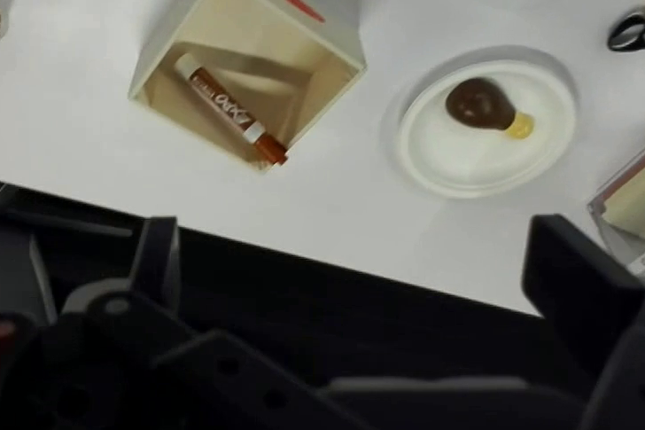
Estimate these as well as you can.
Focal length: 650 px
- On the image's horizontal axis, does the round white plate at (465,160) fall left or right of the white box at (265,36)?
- right
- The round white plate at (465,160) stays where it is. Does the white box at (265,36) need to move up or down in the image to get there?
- down
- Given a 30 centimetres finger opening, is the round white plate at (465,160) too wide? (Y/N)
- N
